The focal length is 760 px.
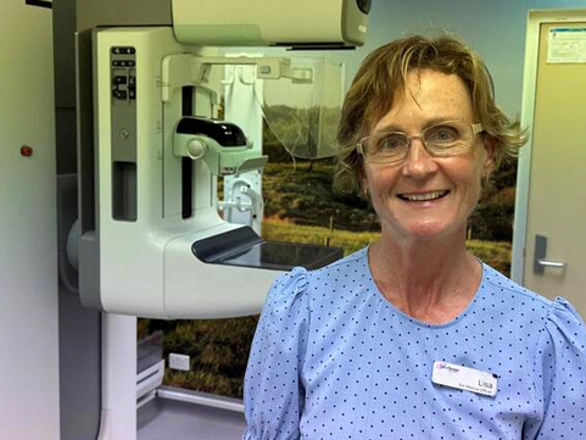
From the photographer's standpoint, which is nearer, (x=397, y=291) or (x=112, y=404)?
(x=397, y=291)

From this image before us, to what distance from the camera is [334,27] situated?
66.2 inches

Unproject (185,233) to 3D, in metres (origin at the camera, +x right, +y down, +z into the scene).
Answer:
(-0.28, 0.03, 1.97)

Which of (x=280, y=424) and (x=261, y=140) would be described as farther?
(x=261, y=140)

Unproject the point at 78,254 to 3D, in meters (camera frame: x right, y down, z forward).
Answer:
(-0.56, 0.09, 1.99)

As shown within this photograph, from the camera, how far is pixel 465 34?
332 centimetres

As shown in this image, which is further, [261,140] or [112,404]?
[261,140]

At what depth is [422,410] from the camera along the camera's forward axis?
1.04 metres

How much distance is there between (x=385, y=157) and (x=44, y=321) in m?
1.26

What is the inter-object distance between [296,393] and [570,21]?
8.48ft

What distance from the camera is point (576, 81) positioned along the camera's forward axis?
3197mm

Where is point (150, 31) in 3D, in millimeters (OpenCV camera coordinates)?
(-335, -443, 1811)

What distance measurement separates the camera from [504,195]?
11.0 feet

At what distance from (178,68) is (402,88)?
925mm

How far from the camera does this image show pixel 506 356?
1.05m

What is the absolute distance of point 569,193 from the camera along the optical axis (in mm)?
3265

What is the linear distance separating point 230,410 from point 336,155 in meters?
2.98

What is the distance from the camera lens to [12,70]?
183cm

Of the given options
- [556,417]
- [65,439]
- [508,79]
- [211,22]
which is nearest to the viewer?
[556,417]

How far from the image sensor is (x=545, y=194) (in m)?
3.30

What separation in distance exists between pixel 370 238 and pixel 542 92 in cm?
103

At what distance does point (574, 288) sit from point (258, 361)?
2.50 meters

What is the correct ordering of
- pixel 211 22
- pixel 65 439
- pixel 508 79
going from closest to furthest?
pixel 211 22 → pixel 65 439 → pixel 508 79
